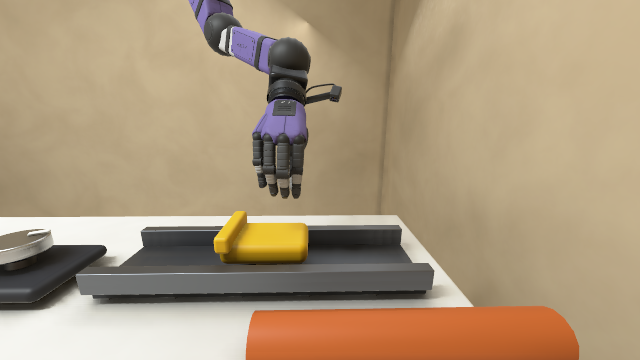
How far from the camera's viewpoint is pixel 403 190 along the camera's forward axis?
1745mm

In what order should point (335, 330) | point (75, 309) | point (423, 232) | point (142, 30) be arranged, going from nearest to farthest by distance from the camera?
point (335, 330), point (75, 309), point (423, 232), point (142, 30)

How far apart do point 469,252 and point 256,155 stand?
3.294 ft

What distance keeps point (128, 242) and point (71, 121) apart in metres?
2.328

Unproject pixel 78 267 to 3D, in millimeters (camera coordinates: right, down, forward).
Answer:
(-374, 136, 392)

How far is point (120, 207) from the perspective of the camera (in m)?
2.256

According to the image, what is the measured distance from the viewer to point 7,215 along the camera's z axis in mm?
2244

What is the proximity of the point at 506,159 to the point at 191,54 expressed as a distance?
2168mm

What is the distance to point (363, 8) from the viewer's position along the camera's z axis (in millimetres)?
1921

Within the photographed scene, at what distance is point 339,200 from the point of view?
2.300 meters

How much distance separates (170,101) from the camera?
2046mm

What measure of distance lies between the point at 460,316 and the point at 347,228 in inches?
9.34

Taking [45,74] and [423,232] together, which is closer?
[423,232]

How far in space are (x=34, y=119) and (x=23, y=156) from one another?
1.138 feet

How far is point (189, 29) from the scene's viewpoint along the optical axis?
1.922 metres

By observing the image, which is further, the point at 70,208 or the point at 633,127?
the point at 70,208

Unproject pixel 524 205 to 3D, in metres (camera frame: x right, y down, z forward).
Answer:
(0.606, 0.076, 0.750)

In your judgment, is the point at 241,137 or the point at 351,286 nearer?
the point at 351,286

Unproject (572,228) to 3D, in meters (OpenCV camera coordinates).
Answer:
(0.610, 0.117, 0.611)

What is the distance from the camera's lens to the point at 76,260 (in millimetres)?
396

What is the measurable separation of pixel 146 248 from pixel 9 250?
161 millimetres

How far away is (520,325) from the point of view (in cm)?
25.3

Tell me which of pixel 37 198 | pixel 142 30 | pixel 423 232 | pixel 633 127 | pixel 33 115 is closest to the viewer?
pixel 633 127
